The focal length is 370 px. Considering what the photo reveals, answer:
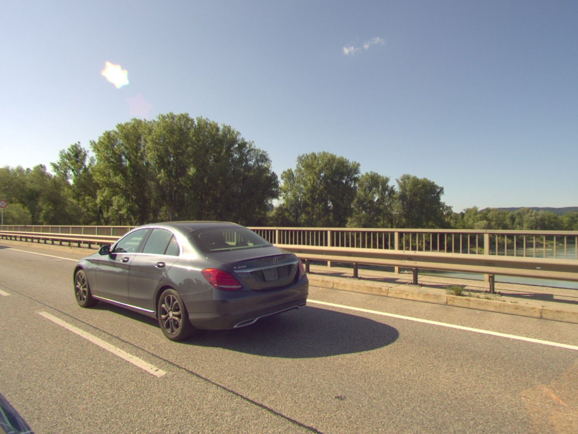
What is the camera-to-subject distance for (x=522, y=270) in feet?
18.5

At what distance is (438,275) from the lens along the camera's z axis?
788 cm

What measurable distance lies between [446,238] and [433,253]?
156 centimetres

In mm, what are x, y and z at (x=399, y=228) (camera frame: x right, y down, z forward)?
(2524, 257, 8448)

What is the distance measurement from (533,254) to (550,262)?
4.92 feet

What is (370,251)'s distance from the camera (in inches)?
288

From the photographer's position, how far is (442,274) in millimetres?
7937

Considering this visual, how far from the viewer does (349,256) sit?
7.73m

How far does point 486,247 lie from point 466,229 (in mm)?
489

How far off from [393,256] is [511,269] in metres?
1.96

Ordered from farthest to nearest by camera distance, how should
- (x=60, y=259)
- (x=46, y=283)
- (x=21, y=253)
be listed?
(x=21, y=253), (x=60, y=259), (x=46, y=283)

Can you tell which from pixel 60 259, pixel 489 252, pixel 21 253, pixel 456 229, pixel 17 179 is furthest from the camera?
pixel 17 179

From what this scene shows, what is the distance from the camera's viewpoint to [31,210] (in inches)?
2997

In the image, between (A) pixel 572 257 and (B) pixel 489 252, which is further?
(B) pixel 489 252

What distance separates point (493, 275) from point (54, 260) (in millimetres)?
14706

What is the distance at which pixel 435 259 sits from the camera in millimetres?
6546

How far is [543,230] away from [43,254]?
1817 centimetres

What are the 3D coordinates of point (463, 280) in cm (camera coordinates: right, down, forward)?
(340, 119, 726)

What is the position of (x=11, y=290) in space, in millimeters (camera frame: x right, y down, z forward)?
(-5912, 1523, 8018)

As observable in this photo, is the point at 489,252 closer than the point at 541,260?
No

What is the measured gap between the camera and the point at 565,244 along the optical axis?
6.43 meters

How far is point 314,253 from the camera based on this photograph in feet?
14.9
